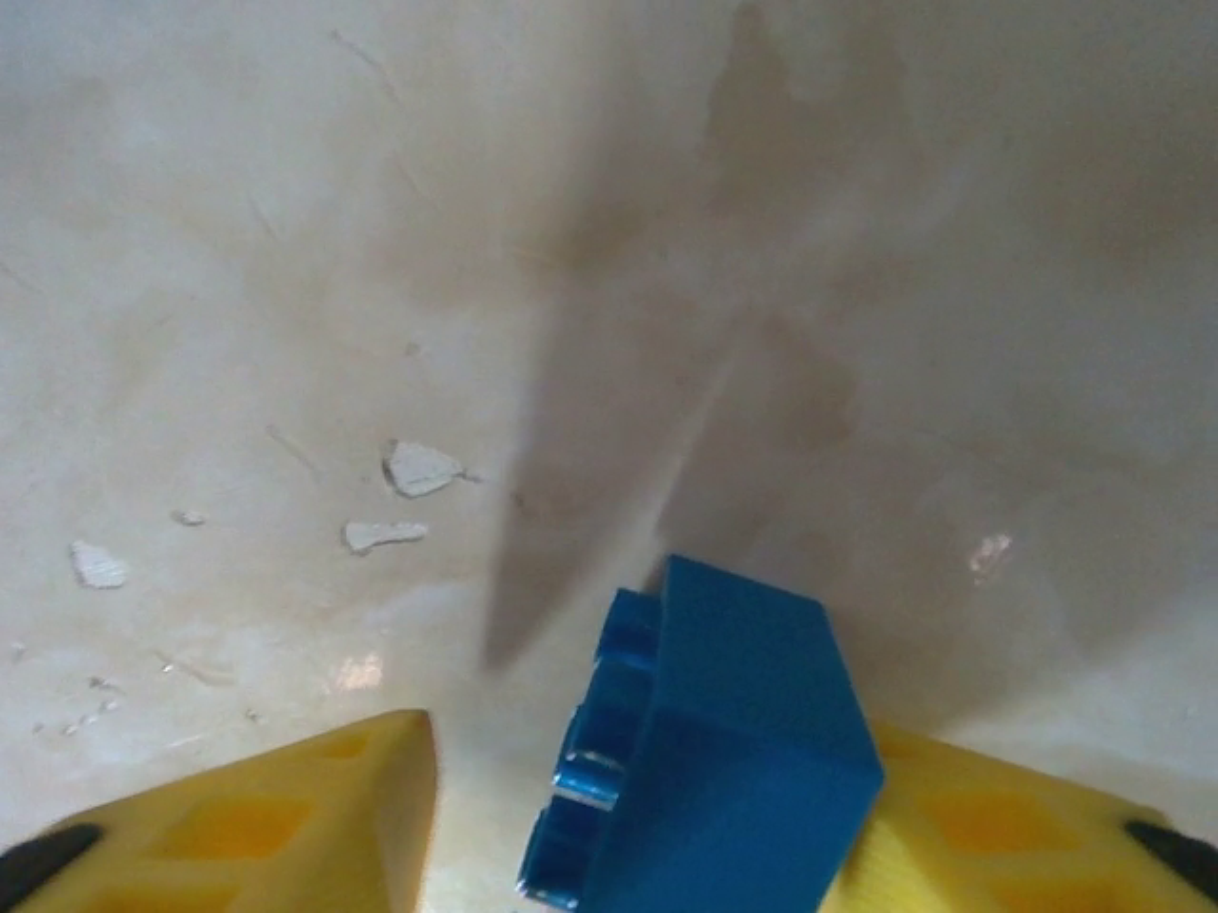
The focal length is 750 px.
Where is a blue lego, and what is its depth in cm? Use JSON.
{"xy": [720, 775], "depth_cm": 6.0}
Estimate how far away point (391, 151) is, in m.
0.080
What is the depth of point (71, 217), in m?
0.086
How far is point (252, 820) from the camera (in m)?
0.070
